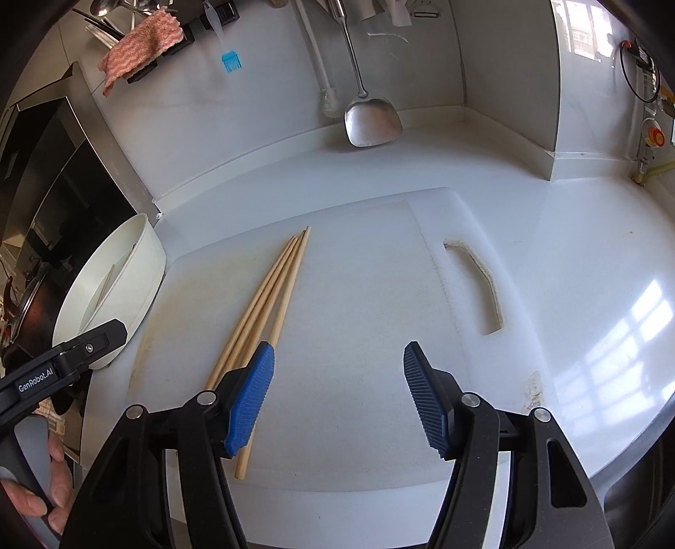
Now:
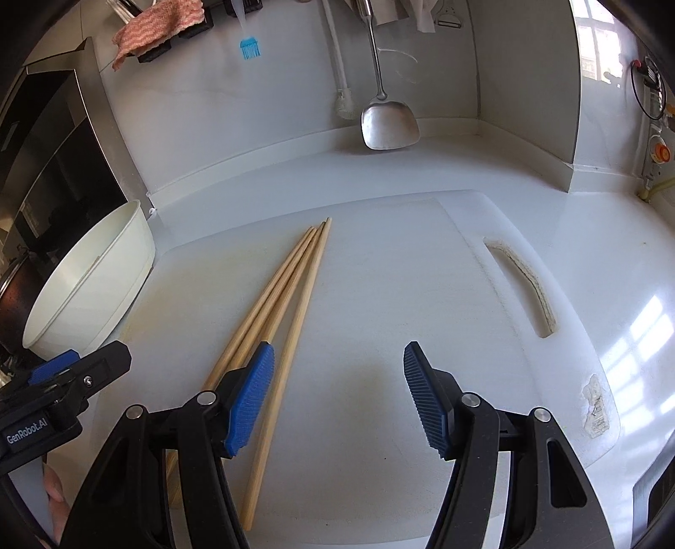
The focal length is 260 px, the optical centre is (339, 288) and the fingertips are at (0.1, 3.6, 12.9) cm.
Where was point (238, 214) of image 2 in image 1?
[235, 220]
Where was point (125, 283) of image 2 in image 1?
[143, 290]
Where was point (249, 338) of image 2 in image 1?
[242, 339]
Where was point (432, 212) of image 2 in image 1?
[400, 215]
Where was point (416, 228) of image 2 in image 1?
[383, 232]
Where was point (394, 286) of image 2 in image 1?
[359, 289]
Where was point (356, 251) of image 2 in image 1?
[329, 257]
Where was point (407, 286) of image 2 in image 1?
[370, 290]
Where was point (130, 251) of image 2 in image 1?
[144, 263]
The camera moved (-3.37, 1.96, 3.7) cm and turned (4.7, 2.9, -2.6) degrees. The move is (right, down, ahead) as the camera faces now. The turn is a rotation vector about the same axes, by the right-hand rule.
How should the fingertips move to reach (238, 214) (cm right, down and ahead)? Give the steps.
Match in image 1: (235, 220)
Lens distortion: small
Without the rotation = (235, 220) rotated by (-4.7, -2.9, 2.6) degrees = (224, 236)
Parallax in y = 236 − 214 = 22 px
Pixels from centre = 236 − 288 = -52 px
Depth = (focal length × move down − pixels from centre × move ahead) ÷ parallax = (260 × 1.96 − (-52) × 3.7) ÷ 22 = (509.6 − (-192.4)) ÷ 22 = 702 ÷ 22 = 31.9 cm
Right of the camera ≈ -13.5 cm
Down from the camera ≈ -9.8 cm
Offset = (right, down, depth) − fingertips = (-13.5, -9.8, 31.9) − (0.1, 3.6, 12.9) = (-13.6, -13.4, 19.0) cm
Is that point where the fingertips would close? no
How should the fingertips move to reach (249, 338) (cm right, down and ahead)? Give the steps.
Match in image 1: (242, 339)
Lens distortion: too large to triangulate
Estimated depth ≈ 15.6 cm
Right of the camera ≈ -5.7 cm
Down from the camera ≈ 3.2 cm
Offset = (right, down, depth) − fingertips = (-5.7, 3.2, 15.6) − (0.1, 3.6, 12.9) = (-5.8, -0.4, 2.7) cm
Is that point where the fingertips would close? no
